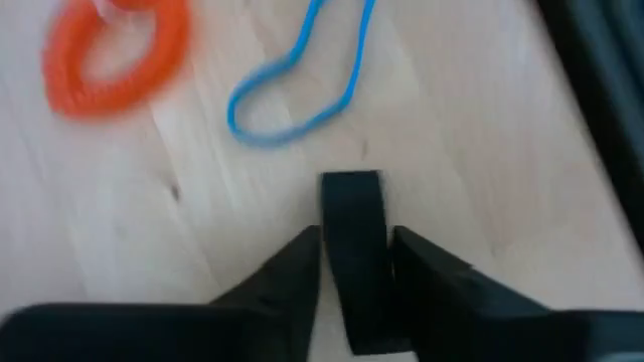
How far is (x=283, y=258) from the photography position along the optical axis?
0.079 metres

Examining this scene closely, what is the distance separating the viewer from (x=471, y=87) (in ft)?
0.379

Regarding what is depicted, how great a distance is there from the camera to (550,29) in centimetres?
11.8

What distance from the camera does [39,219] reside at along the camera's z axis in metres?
0.119

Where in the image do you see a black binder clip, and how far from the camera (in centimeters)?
(354, 217), 10.0 centimeters

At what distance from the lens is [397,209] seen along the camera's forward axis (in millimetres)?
115

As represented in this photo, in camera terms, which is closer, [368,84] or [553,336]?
[553,336]

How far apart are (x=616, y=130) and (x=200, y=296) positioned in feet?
0.519

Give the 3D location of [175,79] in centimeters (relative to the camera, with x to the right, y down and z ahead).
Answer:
(-5.4, -3.8, 11.7)

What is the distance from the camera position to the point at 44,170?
0.119m

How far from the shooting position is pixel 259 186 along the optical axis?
0.382 ft

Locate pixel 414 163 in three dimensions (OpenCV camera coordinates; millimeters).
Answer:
(32, -7, 115)

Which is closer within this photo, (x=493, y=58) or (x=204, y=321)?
(x=204, y=321)

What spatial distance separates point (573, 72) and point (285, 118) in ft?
0.346

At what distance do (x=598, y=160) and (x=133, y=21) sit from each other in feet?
0.575

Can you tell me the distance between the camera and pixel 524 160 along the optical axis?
0.376 feet
